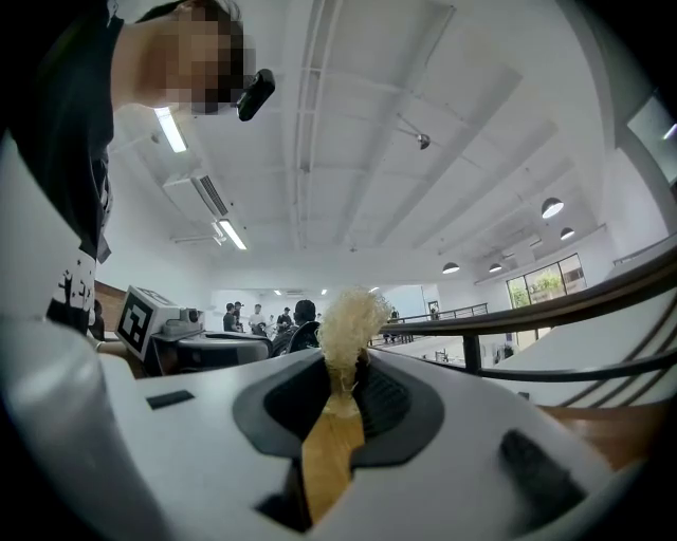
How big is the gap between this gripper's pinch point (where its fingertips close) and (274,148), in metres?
3.002

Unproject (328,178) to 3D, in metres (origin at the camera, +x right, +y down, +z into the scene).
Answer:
(-0.268, -1.820, 2.876)

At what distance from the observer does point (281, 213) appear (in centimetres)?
353.8

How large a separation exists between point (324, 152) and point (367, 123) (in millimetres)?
855

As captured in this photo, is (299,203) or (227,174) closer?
(227,174)

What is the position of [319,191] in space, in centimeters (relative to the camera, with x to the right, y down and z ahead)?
(-47.1, -168.0, 318.3)

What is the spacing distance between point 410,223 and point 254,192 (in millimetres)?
4241

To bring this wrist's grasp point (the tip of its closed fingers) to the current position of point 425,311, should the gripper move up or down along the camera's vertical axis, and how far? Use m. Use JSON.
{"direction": "down", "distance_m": 1.608}

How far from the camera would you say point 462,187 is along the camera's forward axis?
3.154 meters

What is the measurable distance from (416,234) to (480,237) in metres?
2.605

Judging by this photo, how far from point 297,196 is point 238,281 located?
3.378m

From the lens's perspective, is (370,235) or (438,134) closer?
(438,134)

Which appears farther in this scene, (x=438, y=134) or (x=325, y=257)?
(x=325, y=257)

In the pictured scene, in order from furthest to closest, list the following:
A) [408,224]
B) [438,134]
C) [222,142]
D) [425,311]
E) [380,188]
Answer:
[425,311] → [408,224] → [380,188] → [438,134] → [222,142]

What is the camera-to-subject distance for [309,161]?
227.5 centimetres

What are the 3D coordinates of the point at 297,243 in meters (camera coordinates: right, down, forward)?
(-1.322, -0.805, 4.634)

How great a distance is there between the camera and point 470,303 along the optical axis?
224.18 inches

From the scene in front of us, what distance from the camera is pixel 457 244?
5.151 m

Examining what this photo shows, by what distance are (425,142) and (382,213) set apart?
8.829 feet

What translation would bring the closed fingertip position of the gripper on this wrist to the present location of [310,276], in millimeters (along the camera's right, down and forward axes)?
(-984, 130, 4834)

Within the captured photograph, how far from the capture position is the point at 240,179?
2.422 m

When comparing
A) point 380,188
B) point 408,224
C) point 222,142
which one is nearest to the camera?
point 222,142

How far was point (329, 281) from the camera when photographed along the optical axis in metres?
5.007

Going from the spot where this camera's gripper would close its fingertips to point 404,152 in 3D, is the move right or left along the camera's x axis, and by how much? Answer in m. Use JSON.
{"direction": "right", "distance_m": 1.176}

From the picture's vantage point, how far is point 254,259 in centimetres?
470.7

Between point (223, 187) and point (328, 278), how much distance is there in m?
3.663

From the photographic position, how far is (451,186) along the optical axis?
3.169 m
